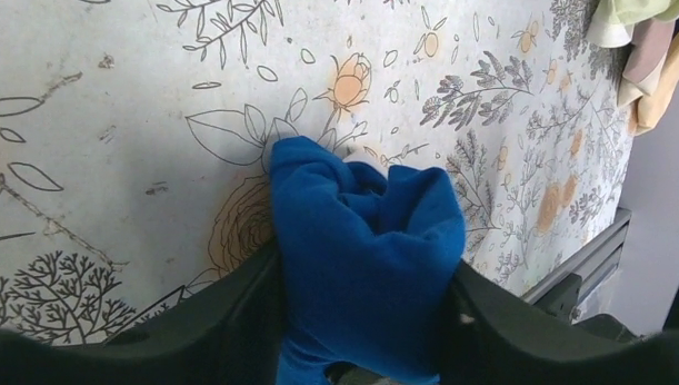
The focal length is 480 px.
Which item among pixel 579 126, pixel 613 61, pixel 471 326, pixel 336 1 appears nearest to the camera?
pixel 471 326

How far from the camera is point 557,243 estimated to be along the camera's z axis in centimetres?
37.8

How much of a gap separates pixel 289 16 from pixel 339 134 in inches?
1.67

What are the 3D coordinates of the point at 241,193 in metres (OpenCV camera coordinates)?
(-0.027, 0.000, 0.137)

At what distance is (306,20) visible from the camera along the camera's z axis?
137mm

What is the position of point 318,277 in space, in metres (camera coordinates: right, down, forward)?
(-0.005, 0.021, 0.118)

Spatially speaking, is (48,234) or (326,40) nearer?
(48,234)

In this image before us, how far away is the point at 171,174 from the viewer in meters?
0.120

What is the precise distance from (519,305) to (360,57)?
0.098 metres

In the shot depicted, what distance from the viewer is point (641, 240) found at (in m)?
0.580

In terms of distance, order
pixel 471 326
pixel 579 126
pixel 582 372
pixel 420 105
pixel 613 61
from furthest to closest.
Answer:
1. pixel 613 61
2. pixel 579 126
3. pixel 420 105
4. pixel 471 326
5. pixel 582 372

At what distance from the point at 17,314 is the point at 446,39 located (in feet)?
0.545

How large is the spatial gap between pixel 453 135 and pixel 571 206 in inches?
8.81

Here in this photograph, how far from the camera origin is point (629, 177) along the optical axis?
0.573 meters

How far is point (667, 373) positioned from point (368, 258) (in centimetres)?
7.8

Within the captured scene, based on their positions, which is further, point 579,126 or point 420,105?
point 579,126

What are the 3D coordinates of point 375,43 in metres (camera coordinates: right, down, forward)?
(0.012, -0.050, 0.161)

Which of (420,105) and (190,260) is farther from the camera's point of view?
(420,105)

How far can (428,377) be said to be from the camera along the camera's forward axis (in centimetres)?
12.1

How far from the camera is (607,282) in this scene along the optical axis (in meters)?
0.567

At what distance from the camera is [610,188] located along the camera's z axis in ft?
1.546

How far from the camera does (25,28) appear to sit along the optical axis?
0.298 feet

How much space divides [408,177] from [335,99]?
0.037 meters
